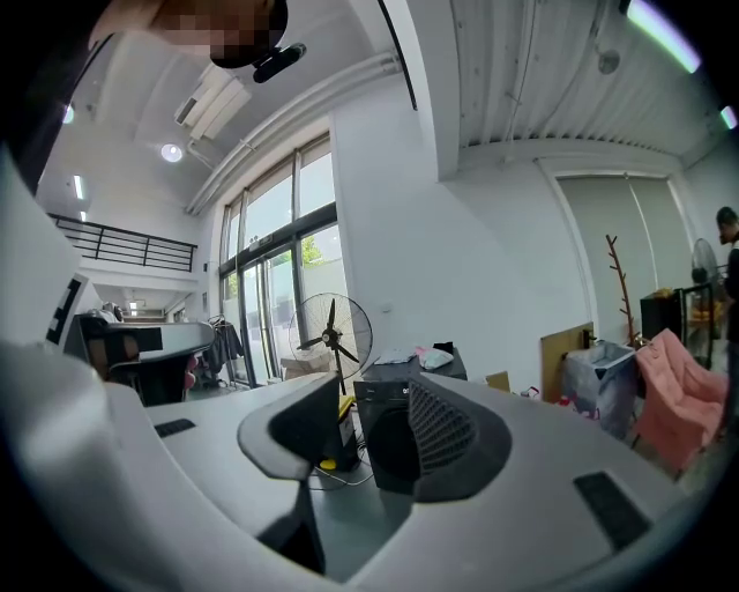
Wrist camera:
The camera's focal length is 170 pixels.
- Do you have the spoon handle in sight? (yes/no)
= no
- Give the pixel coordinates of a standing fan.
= [334, 337]
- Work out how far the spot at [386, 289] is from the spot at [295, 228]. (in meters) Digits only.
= 2.03
